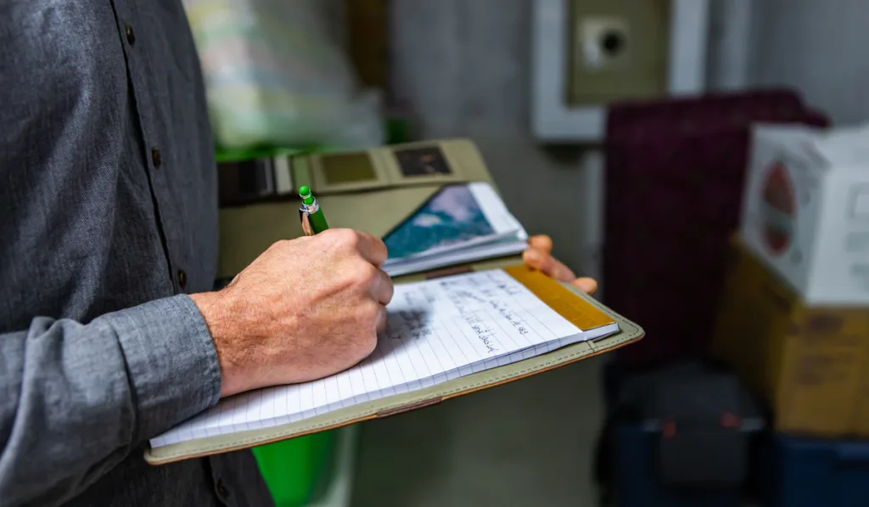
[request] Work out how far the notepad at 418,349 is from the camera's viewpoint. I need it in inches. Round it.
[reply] About 21in from the camera.
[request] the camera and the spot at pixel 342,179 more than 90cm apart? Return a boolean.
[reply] false
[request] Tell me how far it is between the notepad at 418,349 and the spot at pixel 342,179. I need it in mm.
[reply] Roughly 230mm.
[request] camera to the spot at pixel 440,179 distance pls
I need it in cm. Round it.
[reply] It's roughly 71cm from the lens.
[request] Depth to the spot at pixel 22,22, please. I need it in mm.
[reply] Looks like 482mm.
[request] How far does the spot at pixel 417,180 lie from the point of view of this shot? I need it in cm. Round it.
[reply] Close to 71cm.
